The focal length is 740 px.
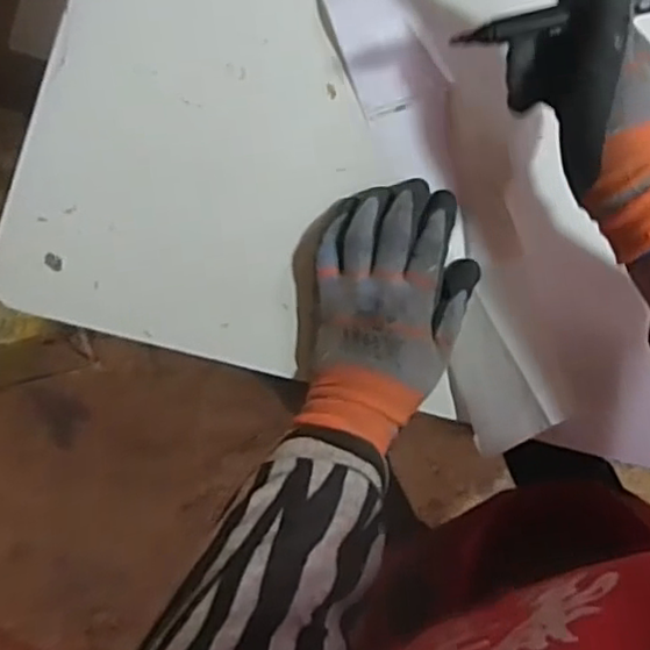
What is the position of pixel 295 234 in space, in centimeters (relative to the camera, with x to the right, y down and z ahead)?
(-1.6, -6.7, 52.1)

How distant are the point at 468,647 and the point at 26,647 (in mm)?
1429

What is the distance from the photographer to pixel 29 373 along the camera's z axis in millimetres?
1399

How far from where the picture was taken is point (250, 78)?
504 mm

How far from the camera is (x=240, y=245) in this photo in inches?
20.75

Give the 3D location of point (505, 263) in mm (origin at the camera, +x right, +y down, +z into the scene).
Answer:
(125, -44, 493)

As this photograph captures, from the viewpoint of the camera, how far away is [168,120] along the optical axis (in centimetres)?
51.4

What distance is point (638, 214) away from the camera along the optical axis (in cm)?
35.9

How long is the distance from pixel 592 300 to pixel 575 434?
0.096 metres

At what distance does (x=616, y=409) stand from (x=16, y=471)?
46.37 inches

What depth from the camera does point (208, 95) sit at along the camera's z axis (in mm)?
508

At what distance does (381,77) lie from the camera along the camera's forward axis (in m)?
0.492

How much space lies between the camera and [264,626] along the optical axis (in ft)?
1.243

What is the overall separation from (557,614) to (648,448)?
234 mm

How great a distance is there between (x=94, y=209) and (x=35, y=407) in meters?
0.963

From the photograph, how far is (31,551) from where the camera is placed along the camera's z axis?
4.771ft

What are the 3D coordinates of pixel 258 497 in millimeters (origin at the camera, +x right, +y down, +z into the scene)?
(-30, 85, 437)
